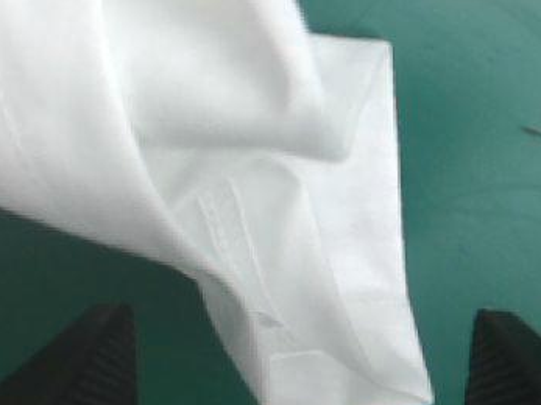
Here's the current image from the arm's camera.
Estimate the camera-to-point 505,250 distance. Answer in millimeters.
Roughly 159 millimeters.
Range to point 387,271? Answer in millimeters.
Roughly 157 millimeters.
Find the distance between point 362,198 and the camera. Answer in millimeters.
Roughly 152 millimeters.
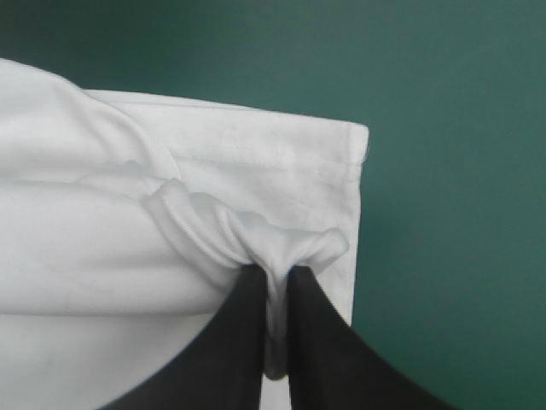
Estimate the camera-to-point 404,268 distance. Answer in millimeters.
Roughly 187 millimeters.
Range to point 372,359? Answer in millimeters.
Roughly 75 millimeters.
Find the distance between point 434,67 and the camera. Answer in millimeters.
Roughly 183 millimeters.
